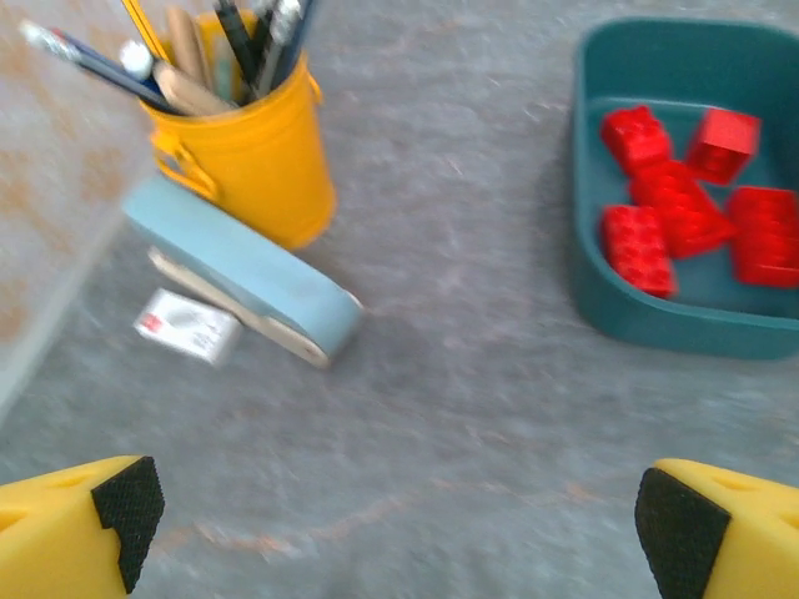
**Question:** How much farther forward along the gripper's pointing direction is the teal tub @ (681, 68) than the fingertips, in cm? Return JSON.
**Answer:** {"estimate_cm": 34.1}

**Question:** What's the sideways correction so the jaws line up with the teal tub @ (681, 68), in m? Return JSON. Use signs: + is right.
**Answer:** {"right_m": 0.211}

